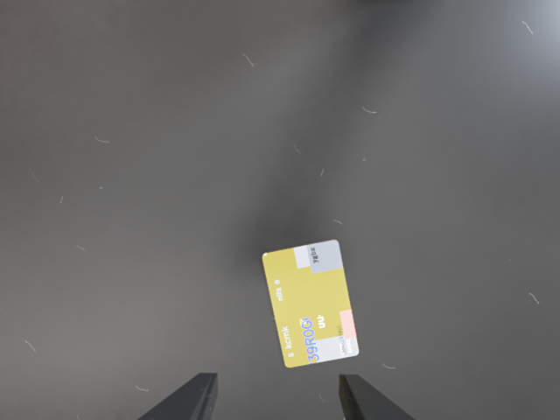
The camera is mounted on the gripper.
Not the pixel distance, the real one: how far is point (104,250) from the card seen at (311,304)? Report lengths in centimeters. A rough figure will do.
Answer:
15 cm
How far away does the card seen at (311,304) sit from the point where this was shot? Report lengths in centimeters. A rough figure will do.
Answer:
24 cm
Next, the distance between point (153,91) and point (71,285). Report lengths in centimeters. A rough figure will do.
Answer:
15 cm
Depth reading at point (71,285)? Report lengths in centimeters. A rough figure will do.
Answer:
24 cm
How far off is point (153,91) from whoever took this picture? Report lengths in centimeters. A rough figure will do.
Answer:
22 cm
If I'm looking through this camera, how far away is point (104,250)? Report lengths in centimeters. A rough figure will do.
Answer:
24 cm
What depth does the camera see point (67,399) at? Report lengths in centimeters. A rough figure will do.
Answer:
25 cm
